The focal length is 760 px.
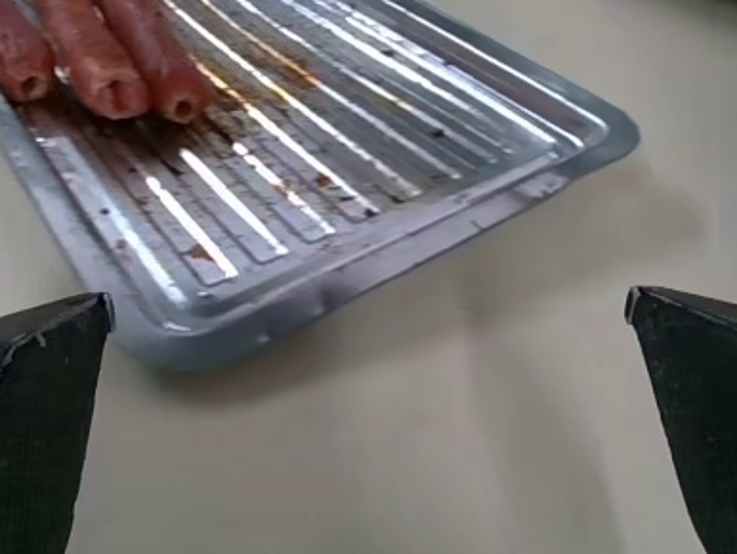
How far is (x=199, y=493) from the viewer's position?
0.391ft

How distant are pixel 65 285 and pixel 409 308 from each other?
71 mm

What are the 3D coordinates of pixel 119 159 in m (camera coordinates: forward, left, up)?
(0.183, 0.062, 0.029)

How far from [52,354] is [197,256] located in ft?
0.261

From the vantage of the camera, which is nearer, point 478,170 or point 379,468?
point 379,468

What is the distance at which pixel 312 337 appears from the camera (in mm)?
147

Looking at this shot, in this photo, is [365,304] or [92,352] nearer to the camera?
[92,352]

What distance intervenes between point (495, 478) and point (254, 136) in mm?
111

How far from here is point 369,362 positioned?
0.473 ft

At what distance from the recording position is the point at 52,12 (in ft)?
0.672

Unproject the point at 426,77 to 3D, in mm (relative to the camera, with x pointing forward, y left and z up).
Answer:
(225, -17, 60)

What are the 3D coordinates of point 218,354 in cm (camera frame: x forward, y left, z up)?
(13.0, 2.6, -1.4)

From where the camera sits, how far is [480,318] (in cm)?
15.7

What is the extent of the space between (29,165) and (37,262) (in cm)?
2.5

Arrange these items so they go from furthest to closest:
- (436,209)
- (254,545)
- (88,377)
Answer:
(436,209) > (254,545) > (88,377)

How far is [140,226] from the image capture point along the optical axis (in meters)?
0.164

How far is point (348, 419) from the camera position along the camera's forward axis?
0.134m

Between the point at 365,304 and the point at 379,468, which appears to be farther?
the point at 365,304

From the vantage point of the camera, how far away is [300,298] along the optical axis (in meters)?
0.145

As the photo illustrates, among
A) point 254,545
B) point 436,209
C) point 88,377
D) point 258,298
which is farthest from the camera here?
point 436,209

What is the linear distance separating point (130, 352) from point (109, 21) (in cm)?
12.0

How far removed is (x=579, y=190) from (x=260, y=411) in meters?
0.107

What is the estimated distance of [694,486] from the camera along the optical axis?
8.8cm
